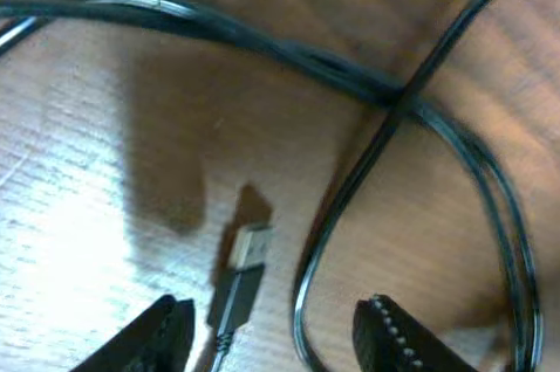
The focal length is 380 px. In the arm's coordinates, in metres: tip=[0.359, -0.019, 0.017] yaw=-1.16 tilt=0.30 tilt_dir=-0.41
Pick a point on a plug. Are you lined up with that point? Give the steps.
Plug: pixel (251, 247)
Spot straight below the gripper: (254, 269)
Gap right in the image: about -0.001 m
Gap up in the image: about 0.007 m
Image right, in the arm's axes = (cos(yaw), sin(yaw)) = (cos(-1.16), sin(-1.16)) = (0.399, -0.917)
Image up, in the arm's axes = (-sin(yaw), cos(yaw)) = (0.917, 0.399)
Move = gap right * image right + gap up * image up = -0.001 * (0.399, -0.917) + 0.007 * (0.917, 0.399) = (0.006, 0.004) m
New position = tip + move = (0.359, -0.019) + (0.006, 0.004) = (0.365, -0.015) m
Length of the move = sqrt(0.006^2 + 0.004^2) = 0.007 m
Lined up (within 0.02 m)? 0.007 < 0.02, so yes
